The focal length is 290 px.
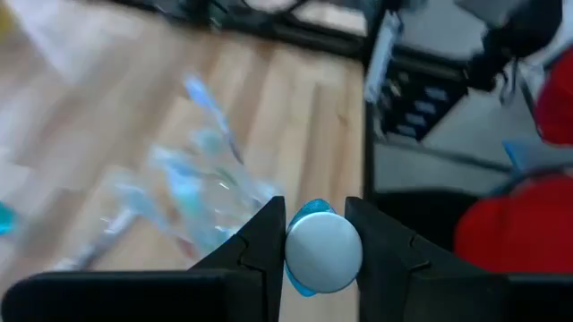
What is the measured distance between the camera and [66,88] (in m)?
0.45

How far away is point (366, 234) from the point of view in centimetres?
7.9

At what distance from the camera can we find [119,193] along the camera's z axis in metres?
0.38

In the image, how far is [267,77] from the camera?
53.7 centimetres

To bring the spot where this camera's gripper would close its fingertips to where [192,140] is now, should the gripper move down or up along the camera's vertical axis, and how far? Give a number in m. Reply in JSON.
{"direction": "up", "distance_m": 0.053}

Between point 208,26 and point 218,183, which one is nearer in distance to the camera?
point 218,183

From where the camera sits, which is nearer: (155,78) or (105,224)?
(105,224)

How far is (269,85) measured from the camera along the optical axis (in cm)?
52.7

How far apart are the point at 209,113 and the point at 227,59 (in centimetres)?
13.5

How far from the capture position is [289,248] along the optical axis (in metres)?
0.08

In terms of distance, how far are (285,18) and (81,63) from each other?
38.2 cm

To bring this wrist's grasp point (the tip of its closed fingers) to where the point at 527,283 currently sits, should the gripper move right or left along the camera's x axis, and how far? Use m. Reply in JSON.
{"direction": "right", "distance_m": 0.019}

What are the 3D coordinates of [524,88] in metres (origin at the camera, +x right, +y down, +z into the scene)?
(1.828, -0.575, 2.220)

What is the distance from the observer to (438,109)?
0.65m

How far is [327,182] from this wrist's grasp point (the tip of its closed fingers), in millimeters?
336

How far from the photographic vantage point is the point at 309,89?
538 mm

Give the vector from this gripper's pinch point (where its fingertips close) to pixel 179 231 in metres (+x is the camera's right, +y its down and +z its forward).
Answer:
(-0.149, 0.068, 0.258)

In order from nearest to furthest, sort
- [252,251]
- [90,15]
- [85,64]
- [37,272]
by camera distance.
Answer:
[252,251] < [37,272] < [85,64] < [90,15]

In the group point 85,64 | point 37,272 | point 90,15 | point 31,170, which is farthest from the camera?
point 90,15

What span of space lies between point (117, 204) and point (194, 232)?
0.11m

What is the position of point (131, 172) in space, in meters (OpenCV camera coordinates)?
(-0.217, 0.013, 0.398)

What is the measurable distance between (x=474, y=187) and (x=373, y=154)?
1.45 meters

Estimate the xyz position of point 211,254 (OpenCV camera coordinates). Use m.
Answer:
(-0.017, 0.020, 0.064)

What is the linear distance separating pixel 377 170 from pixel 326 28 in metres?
0.34

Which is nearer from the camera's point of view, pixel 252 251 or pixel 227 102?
pixel 252 251

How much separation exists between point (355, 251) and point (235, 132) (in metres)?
0.40

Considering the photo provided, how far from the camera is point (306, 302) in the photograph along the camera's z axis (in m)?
0.35
